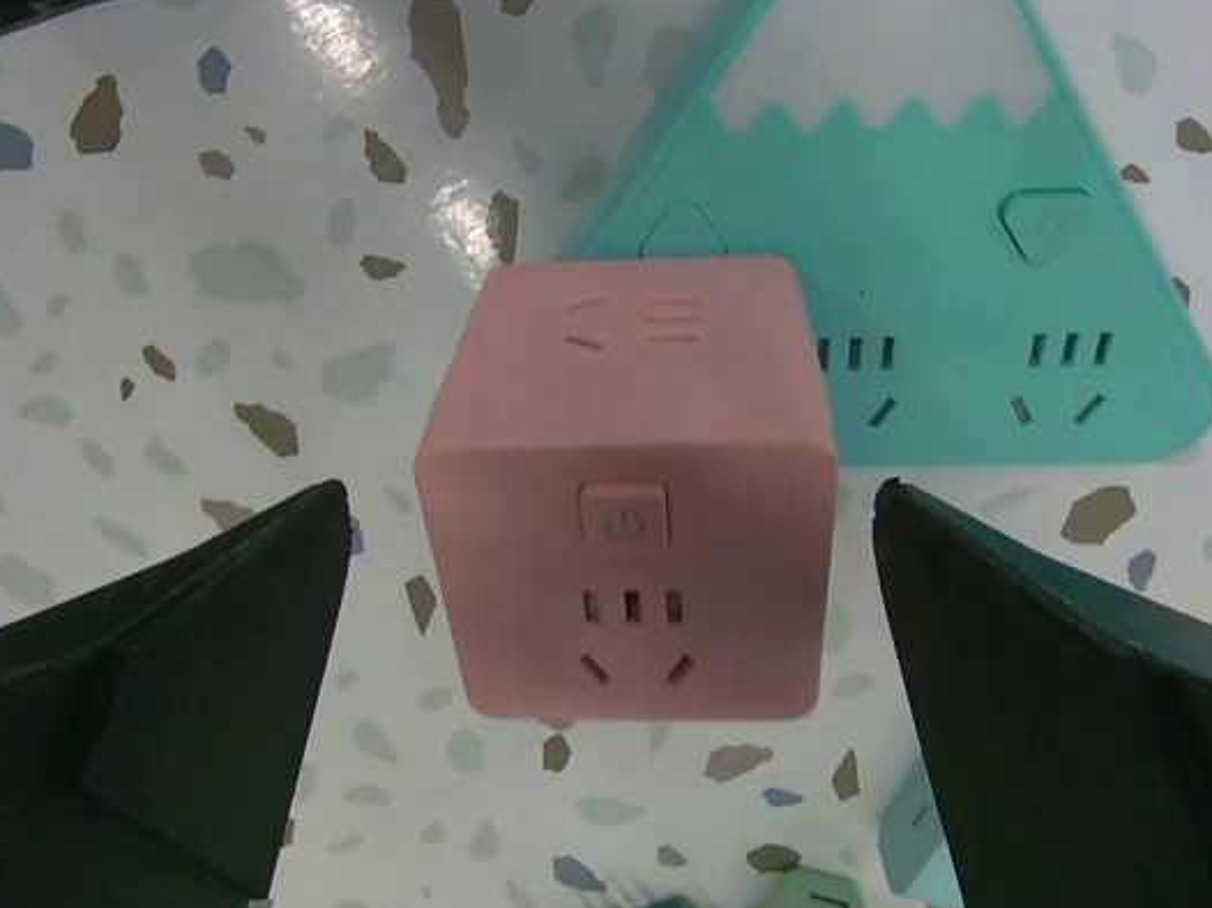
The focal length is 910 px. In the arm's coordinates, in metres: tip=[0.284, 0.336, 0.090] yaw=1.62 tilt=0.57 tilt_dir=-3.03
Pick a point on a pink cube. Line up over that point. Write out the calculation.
Pink cube: at (627, 464)
Spot straight below the gripper: (608, 505)
Gap right in the picture ≈ 0.004 m
Gap up in the picture ≈ 0.016 m
Picture right, in the arm's axes = (cos(yaw), sin(yaw)) = (cos(1.62), sin(1.62)) = (-0.049, 0.999)
Picture up, in the arm's axes = (-sin(yaw), cos(yaw)) = (-0.999, -0.049)
Move = gap right × picture right + gap up × picture up = 0.004 × (-0.049, 0.999) + 0.016 × (-0.999, -0.049) = (-0.016, 0.003) m
Goal = tip + move = (0.284, 0.336) + (-0.016, 0.003) = (0.268, 0.339) m
Length of the move = √((-0.016)² + 0.003²) = 0.016 m
Lined up already (within 0.02 m)? 0.016 < 0.02, so yes
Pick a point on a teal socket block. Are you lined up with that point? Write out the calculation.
Teal socket block: at (913, 844)
Spot straight below the gripper: (608, 505)
Gap right in the picture ≈ 0.078 m
Gap up in the picture ≈ -0.127 m
Picture right, in the arm's axes = (cos(yaw), sin(yaw)) = (cos(1.62), sin(1.62)) = (-0.049, 0.999)
Picture up, in the arm's axes = (-sin(yaw), cos(yaw)) = (-0.999, -0.049)
Move = gap right × picture right + gap up × picture up = 0.078 × (-0.049, 0.999) + (-0.127) × (-0.999, -0.049) = (0.123, 0.084) m
Goal = tip + move = (0.284, 0.336) + (0.123, 0.084) = (0.407, 0.420) m
Length of the move = √(0.123² + 0.084²) = 0.149 m
Lined up (within 0.02 m)? 0.149 ≥ 0.02, so no
